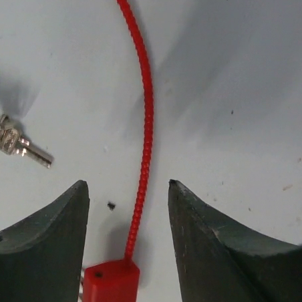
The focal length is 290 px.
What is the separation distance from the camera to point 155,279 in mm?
193

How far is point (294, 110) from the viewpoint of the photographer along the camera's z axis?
0.542 feet

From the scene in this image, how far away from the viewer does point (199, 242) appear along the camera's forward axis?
0.08 metres

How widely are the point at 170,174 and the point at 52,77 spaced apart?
0.298 ft

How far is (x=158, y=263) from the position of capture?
0.19 m

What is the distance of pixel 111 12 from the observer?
0.16 m

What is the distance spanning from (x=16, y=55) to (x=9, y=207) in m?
0.10

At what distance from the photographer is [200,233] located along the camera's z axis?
3.29 inches

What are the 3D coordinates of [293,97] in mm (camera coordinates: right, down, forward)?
(78, -29, 164)

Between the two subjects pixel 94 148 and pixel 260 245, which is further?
pixel 94 148

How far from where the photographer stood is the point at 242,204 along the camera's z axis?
0.18 meters

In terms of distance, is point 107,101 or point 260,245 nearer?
point 260,245

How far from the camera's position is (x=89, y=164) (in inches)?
6.98

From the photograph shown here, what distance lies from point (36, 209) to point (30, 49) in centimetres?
10.2

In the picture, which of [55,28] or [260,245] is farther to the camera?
[55,28]

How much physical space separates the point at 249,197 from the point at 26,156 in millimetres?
141

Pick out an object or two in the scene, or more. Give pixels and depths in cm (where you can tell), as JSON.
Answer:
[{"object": "small silver key", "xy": [18, 145], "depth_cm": 17.2}, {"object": "small red plastic lock block", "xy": [111, 286], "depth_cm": 16.9}, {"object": "thin red ribbed cable", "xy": [147, 111]}]

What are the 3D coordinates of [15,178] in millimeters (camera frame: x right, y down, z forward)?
(-89, 18, 182)
